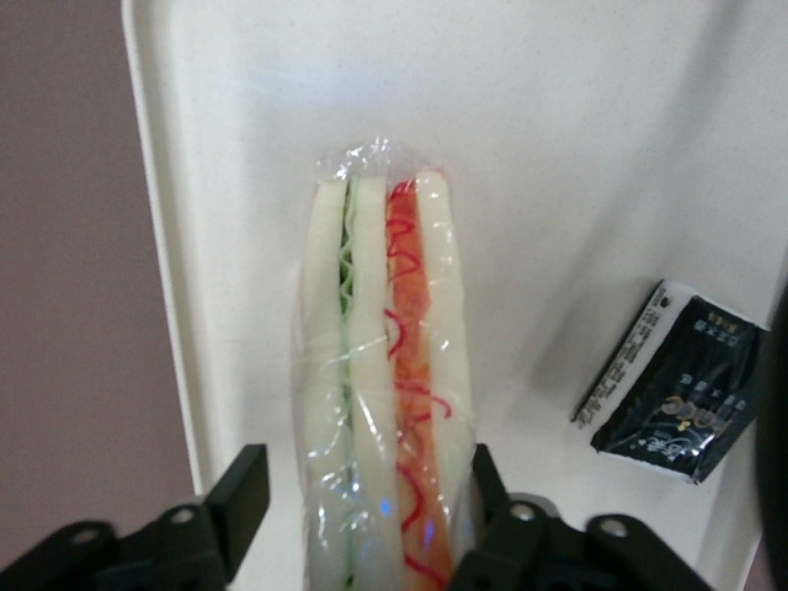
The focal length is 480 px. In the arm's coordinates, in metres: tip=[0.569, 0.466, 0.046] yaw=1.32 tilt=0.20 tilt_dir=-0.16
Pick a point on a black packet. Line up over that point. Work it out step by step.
Black packet: at (680, 369)
Going straight down, the gripper lands at: (369, 459)
Gap right in the image ≈ 0.115 m
Gap up in the image ≈ 0.015 m
Image right, in the arm's axes = (cos(yaw), sin(yaw)) = (cos(1.32), sin(1.32)) = (0.248, 0.969)
Image up, in the arm's axes = (-sin(yaw), cos(yaw)) = (-0.969, 0.248)
Move = gap right · image right + gap up · image up = 0.115 · (0.248, 0.969) + 0.015 · (-0.969, 0.248) = (0.014, 0.115) m
Goal = tip + move = (0.569, 0.466) + (0.014, 0.115) = (0.583, 0.581) m
Length of the move = √(0.014² + 0.115²) = 0.116 m
Lined up to begin with (within 0.02 m)? 0.116 ≥ 0.02, so no
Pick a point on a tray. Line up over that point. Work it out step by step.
Tray: at (608, 136)
Going straight down, the gripper lands at: (369, 459)
Gap right in the image ≈ 0.091 m
Gap up in the image ≈ 0.098 m
Image right, in the arm's axes = (cos(yaw), sin(yaw)) = (cos(1.32), sin(1.32)) = (0.248, 0.969)
Image up, in the arm's axes = (-sin(yaw), cos(yaw)) = (-0.969, 0.248)
Move = gap right · image right + gap up · image up = 0.091 · (0.248, 0.969) + 0.098 · (-0.969, 0.248) = (-0.072, 0.112) m
Goal = tip + move = (0.569, 0.466) + (-0.072, 0.112) = (0.497, 0.578) m
Length of the move = √((-0.072)² + 0.112²) = 0.133 m
Lined up to begin with (within 0.02 m)? 0.133 ≥ 0.02, so no
